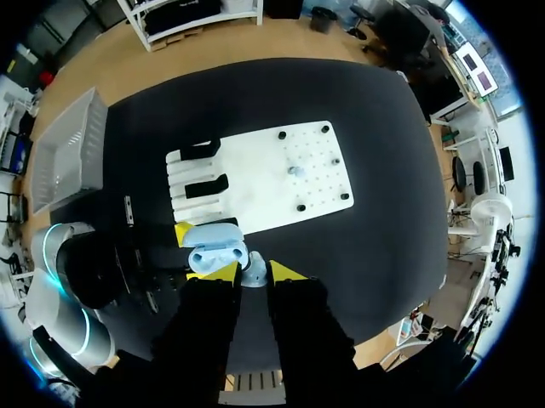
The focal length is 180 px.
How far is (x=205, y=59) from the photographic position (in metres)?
1.097

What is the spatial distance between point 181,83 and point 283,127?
236mm

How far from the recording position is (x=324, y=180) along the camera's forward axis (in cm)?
28.4

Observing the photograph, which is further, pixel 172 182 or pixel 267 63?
pixel 267 63

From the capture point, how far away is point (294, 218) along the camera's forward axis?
277mm

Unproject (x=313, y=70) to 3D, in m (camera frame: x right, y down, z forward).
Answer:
(0.114, -0.278, 0.308)

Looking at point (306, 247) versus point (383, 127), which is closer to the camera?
point (306, 247)

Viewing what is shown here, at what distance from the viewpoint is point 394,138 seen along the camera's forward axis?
1.001 feet

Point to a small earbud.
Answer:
(254,270)

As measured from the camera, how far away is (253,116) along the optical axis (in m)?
0.291

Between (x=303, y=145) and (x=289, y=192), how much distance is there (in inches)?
3.30

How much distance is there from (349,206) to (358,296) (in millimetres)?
182

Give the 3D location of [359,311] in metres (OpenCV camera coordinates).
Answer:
(0.201, 0.232, 0.274)

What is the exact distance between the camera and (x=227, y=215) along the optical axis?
0.271 meters

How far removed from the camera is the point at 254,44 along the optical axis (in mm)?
1128

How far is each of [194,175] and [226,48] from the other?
4.981 ft

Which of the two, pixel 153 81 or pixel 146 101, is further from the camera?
pixel 153 81

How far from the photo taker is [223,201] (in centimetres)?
27.3
